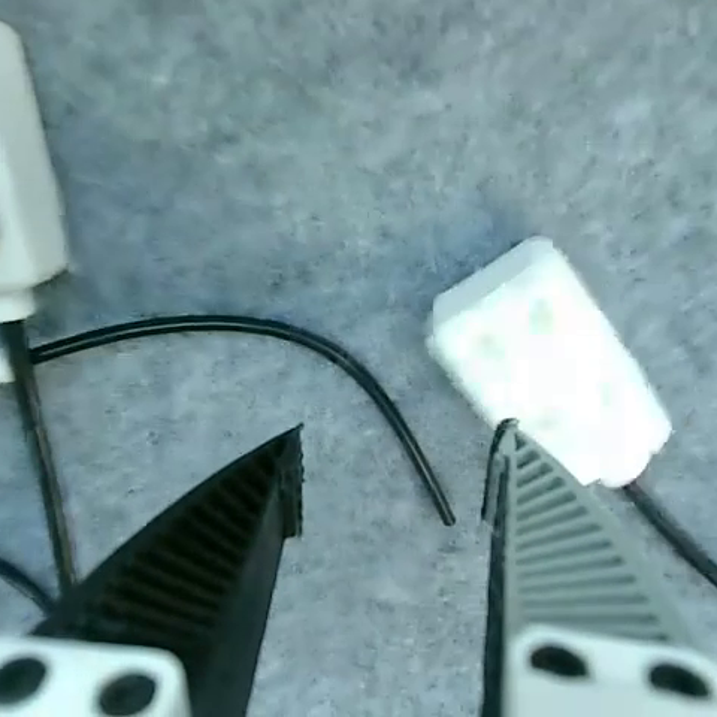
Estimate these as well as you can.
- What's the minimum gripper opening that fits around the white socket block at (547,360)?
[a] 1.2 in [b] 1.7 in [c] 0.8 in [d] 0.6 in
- [a]
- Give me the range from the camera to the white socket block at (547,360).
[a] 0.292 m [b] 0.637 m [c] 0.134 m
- [c]
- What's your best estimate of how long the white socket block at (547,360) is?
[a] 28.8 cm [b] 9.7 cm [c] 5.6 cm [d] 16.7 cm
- [c]
